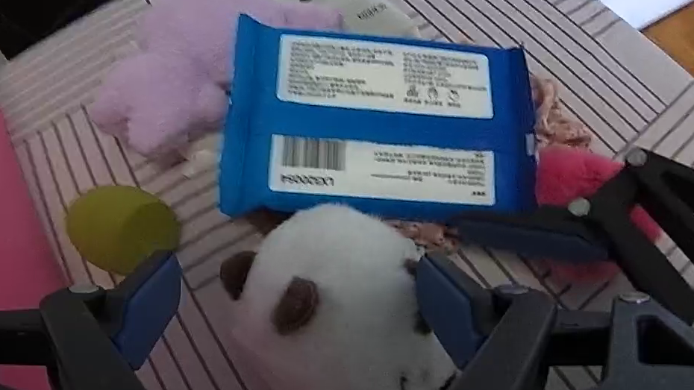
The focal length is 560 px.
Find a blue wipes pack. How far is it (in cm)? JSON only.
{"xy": [380, 121], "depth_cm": 21.6}
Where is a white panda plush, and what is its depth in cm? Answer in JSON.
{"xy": [336, 307], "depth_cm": 14.1}
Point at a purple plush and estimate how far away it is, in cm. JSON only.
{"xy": [179, 61], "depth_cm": 24.1}
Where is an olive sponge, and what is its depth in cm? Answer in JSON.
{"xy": [119, 225], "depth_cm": 21.7}
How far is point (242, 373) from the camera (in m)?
0.210
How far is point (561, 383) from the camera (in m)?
0.188
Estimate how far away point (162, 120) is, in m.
0.231
